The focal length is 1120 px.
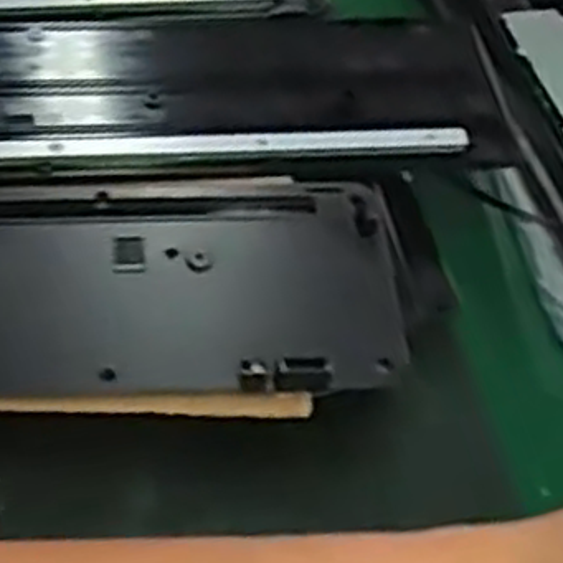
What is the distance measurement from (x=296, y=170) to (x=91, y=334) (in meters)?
0.135

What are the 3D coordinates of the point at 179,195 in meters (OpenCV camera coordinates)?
(-0.047, -0.040, 0.512)

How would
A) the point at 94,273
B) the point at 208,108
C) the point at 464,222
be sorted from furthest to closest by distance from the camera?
the point at 464,222 > the point at 208,108 > the point at 94,273

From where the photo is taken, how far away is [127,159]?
518mm

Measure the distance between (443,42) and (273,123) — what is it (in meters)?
0.112

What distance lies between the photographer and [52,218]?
49.1 cm

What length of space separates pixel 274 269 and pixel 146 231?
0.059 meters

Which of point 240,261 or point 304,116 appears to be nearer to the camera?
point 240,261

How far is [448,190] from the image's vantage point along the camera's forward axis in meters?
0.599

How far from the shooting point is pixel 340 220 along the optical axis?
20.02 inches

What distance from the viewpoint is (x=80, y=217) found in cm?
49.2

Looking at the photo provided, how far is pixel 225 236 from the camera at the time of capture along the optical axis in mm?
499

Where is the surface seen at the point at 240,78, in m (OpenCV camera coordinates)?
(-0.021, -0.102, 0.561)

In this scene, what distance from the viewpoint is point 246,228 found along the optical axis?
1.651ft

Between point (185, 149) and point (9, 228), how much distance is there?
0.308 feet

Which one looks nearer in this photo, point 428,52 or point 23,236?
point 23,236

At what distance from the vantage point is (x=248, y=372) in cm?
44.8

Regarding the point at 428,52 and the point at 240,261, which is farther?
the point at 428,52

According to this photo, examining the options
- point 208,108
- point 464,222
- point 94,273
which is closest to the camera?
point 94,273

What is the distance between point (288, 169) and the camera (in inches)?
21.02

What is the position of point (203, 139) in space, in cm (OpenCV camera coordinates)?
(-3.7, -6.7, 52.7)

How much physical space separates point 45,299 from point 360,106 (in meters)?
0.189

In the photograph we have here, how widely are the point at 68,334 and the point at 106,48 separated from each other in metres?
0.175
